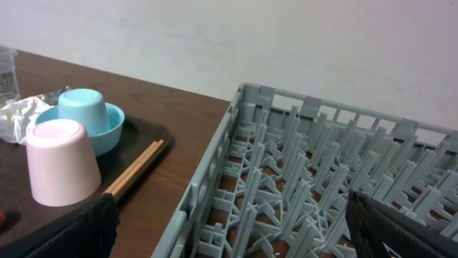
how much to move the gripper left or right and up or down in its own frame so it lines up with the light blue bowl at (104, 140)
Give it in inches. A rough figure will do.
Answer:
left by 7 inches and down by 3 inches
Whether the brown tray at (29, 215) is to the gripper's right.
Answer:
no
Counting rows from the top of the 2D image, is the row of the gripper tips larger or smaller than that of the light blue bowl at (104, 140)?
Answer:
larger
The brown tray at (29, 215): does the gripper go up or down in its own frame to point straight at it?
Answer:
down
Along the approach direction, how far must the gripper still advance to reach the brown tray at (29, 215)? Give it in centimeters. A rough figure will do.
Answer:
12 centimeters
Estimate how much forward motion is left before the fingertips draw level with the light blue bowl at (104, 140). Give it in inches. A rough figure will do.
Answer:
9 inches
